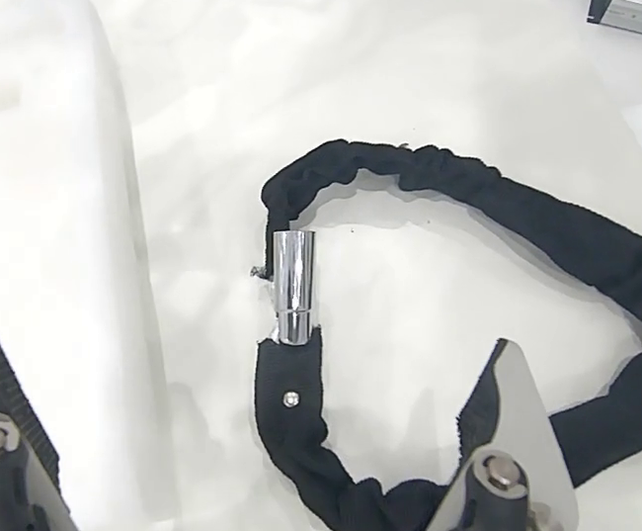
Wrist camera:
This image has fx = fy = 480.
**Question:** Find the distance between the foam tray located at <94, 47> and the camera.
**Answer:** 26.6 cm

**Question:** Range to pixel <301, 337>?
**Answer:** 20.5 cm

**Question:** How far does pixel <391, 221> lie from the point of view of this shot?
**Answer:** 26.5 cm

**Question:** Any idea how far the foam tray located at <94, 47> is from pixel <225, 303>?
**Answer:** 16.7 cm

